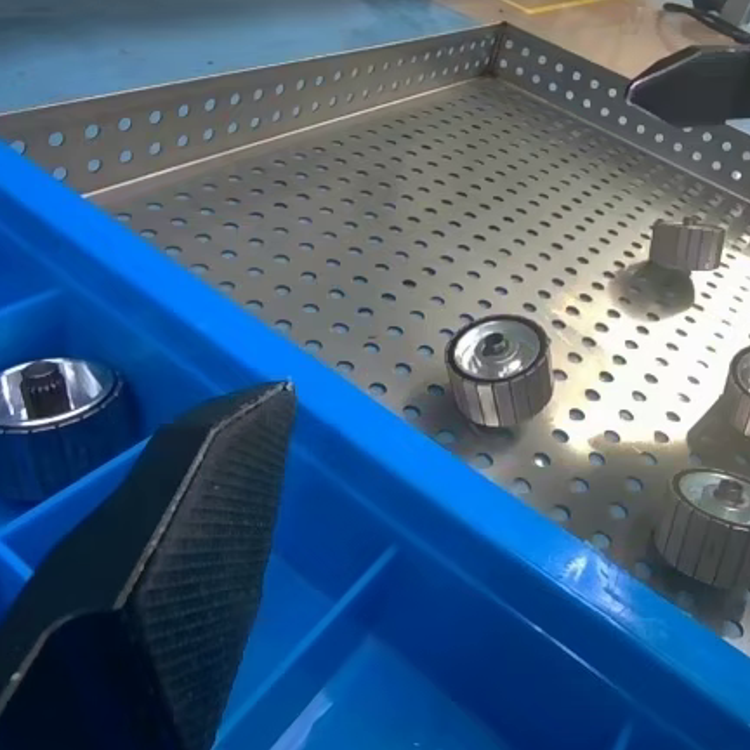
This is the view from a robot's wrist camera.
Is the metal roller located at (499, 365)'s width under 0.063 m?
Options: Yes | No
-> Yes
